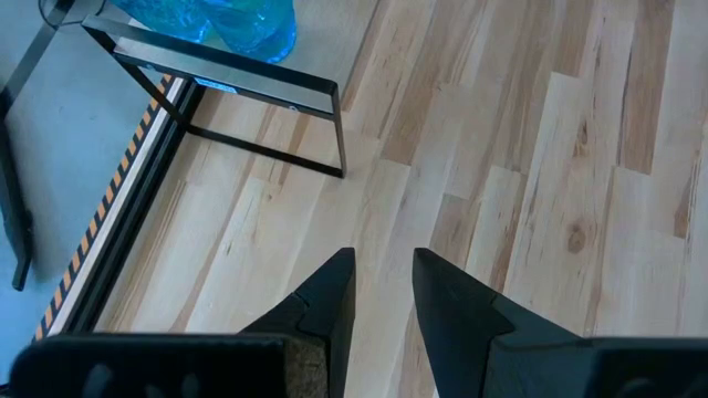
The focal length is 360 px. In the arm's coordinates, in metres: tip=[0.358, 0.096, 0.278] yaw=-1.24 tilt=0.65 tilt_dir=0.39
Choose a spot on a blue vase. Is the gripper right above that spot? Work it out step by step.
Blue vase: pixel (251, 22)
Going straight down, the gripper lands at: (381, 299)
Offset right in the picture ≈ -0.084 m
Offset up in the picture ≈ 0.172 m
Picture right, in the arm's axes = (cos(yaw), sin(yaw)) = (cos(-1.24), sin(-1.24)) = (0.325, -0.946)
Picture up, in the arm's axes = (-sin(yaw), cos(yaw)) = (0.946, 0.325)
Move = offset right × picture right + offset up × picture up = -0.084 × (0.325, -0.946) + 0.172 × (0.946, 0.325) = (0.135, 0.135) m
Goal = tip + move = (0.358, 0.096) + (0.135, 0.135) = (0.493, 0.231) m
Distance to move = √(0.135² + 0.135²) = 0.191 m
Lined up (within 0.02 m)? 0.191 ≥ 0.02, so no
